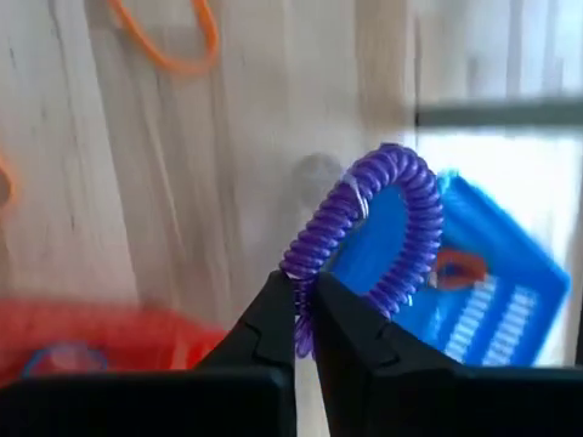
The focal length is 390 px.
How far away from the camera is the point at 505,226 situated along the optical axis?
0.22 m

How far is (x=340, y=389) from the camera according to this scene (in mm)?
72

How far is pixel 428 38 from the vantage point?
0.24m

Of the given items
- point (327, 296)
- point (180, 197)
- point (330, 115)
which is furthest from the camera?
point (330, 115)

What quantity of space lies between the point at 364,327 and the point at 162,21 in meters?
0.15

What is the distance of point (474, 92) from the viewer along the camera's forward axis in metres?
0.27

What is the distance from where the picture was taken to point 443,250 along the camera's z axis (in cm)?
26.7

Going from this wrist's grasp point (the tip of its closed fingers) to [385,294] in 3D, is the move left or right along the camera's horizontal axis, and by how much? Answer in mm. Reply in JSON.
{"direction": "right", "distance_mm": 23}

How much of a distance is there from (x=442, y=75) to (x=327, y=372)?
0.755ft

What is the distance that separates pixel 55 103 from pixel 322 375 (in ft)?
0.46

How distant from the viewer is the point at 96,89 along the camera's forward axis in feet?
0.50

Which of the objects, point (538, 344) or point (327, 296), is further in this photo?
point (538, 344)

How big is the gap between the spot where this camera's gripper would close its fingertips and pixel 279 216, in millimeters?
102

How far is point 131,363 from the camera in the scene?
0.18 metres

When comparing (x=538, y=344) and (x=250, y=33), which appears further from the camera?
(x=538, y=344)

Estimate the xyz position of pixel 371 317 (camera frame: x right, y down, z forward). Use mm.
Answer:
(15, 19, 76)

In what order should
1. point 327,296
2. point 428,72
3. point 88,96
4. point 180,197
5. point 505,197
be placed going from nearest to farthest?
point 327,296 < point 88,96 < point 180,197 < point 428,72 < point 505,197

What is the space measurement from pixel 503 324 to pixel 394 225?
132 millimetres

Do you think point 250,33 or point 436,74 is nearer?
point 250,33

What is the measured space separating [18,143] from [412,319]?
0.793 feet

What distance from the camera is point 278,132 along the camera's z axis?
20.0 centimetres

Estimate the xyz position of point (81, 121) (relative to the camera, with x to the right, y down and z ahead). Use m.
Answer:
(-0.083, -0.038, 0.151)

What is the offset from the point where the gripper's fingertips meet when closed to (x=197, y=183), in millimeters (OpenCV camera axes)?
(-49, -35, 73)

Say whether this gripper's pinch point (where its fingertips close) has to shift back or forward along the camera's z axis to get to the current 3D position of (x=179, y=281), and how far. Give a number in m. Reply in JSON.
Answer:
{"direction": "forward", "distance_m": 0.077}

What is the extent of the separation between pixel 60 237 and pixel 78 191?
0.02m

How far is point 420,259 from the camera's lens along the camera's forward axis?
11.4cm

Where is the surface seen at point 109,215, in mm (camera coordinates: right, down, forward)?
(-78, -1, 164)
